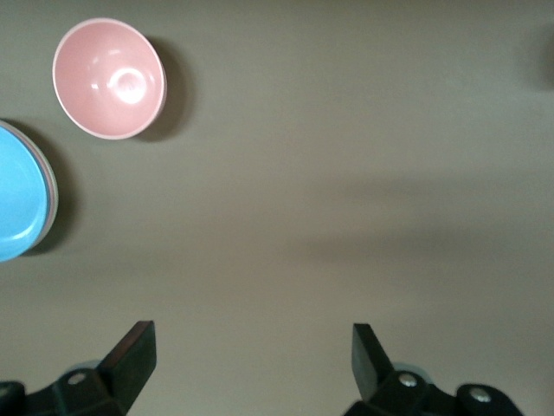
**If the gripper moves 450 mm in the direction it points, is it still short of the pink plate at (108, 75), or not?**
nope

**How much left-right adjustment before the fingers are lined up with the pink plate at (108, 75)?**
left 211 mm

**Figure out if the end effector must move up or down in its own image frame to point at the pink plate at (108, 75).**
up

